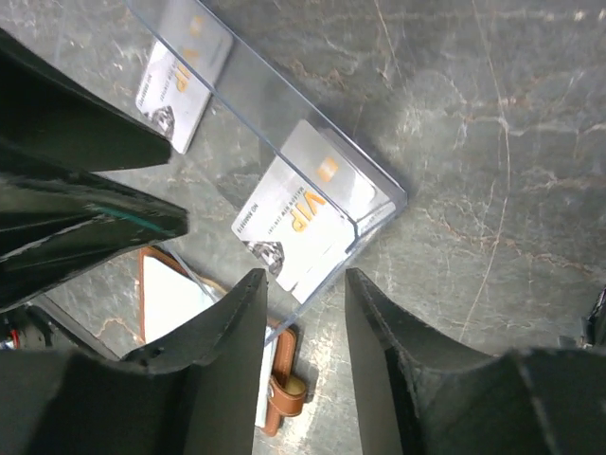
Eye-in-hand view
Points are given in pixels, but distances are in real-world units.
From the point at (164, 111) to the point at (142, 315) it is 19 cm.
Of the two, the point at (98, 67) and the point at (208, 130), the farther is the point at (98, 67).
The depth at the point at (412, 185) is 20 cm.
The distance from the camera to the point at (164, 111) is 28 cm.
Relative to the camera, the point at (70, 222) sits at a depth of 14 cm.
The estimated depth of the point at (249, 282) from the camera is 13 cm.
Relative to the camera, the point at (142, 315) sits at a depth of 37 cm.
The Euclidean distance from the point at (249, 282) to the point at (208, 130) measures 17 cm.
